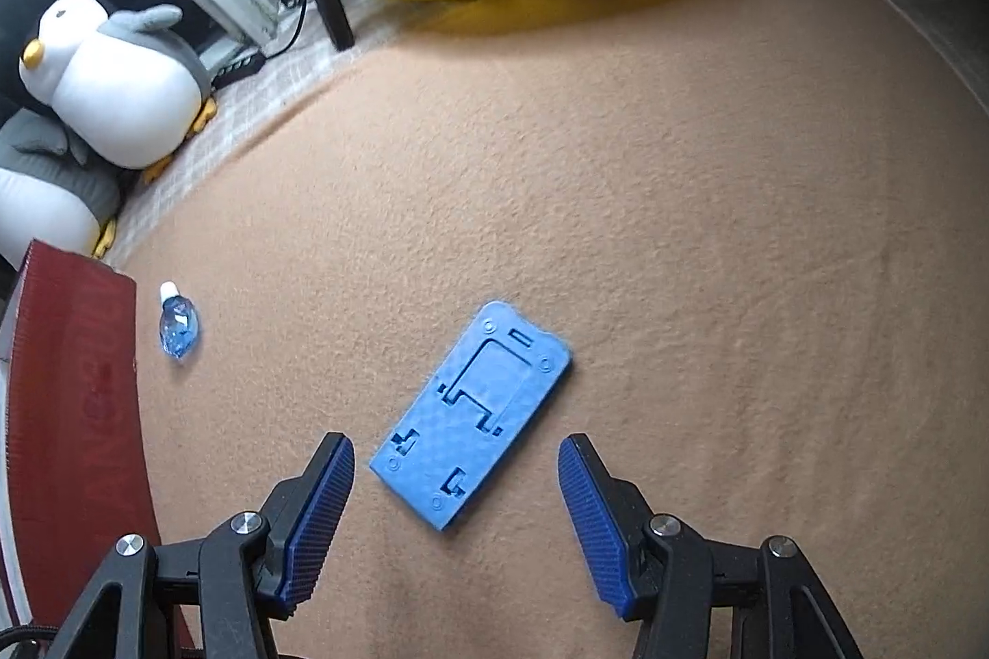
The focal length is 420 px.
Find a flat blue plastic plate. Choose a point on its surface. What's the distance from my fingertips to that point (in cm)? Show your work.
Where the fingertips would meet: pixel (457, 448), depth: about 12.9 cm
Flat blue plastic plate: pixel (473, 412), depth: about 14.2 cm
Ahead = object depth - fingertip depth = 14.2 - 12.9 = 1.3 cm
Right of the fingertips: about 0.6 cm
Down from the fingertips: about -0.9 cm
Straight-line distance = sqrt(ahead^2 + right^2 + down^2) = sqrt(1.3^2 + 0.6^2 + (-0.9)^2) = 1.7 cm
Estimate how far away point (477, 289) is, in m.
0.160
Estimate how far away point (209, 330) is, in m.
0.215
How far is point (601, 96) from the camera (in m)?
0.161
